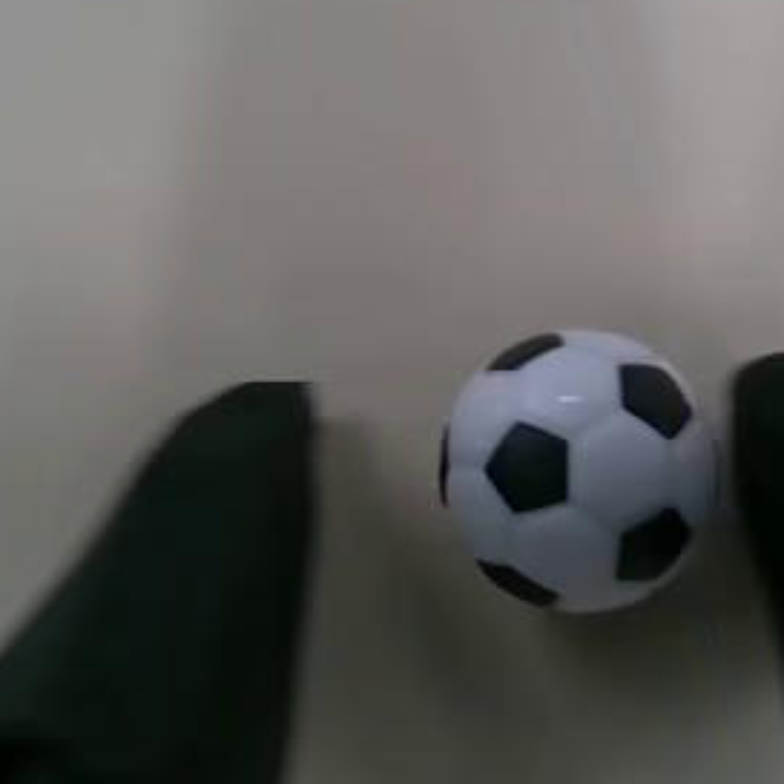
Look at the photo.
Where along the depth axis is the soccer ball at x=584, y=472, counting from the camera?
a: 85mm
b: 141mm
a
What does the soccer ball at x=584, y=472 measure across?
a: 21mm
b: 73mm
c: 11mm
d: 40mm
a
